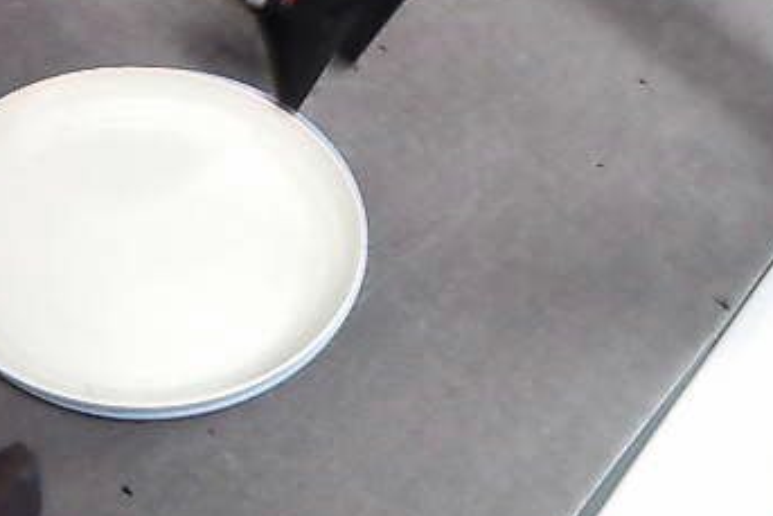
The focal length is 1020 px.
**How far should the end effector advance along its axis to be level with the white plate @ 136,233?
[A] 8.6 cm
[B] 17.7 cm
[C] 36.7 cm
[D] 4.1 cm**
C

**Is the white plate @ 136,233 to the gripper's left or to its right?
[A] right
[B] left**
B

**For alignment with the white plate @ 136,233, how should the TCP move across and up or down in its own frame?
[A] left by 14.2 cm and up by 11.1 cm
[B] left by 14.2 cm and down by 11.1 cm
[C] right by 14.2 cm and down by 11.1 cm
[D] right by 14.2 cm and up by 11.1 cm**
B

